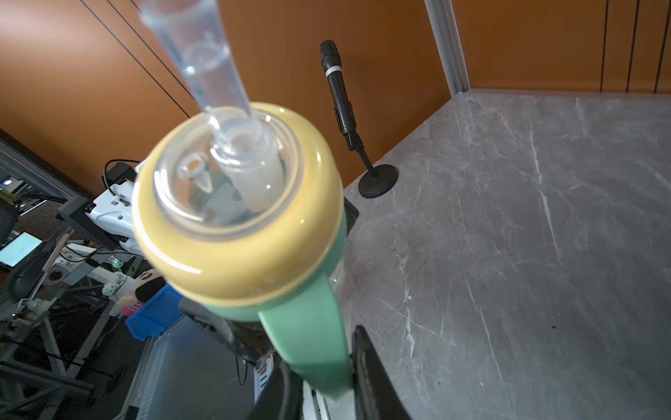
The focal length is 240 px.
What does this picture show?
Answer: A gripper holds a yellow and green cup by its handle, above a grey marbled surface with a microphone on a stand.
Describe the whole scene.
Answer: A yellow and green cup with a clear spout is held by dark gripper fingers in the foreground. Behind it, a black microphone stands on a grey marbled surface next to orange-brown panels. On the left is a cluttered area with cables, metal framing and a blue container.
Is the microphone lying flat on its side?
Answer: No, the microphone is propped up in a stand.
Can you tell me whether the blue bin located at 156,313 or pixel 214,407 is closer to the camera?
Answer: Pixel 214,407
